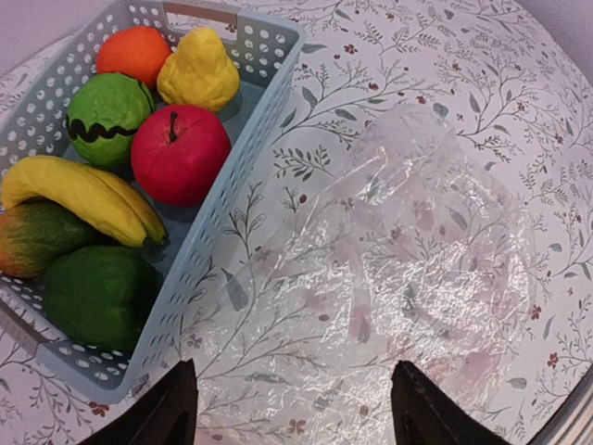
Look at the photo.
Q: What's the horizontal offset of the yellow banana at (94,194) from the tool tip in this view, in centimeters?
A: left by 13.6 centimeters
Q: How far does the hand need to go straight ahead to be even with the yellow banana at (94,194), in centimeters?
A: 11.2 centimeters
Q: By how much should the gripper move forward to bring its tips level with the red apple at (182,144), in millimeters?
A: 136 millimeters
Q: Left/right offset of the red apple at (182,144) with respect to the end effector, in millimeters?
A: left by 75 millimeters
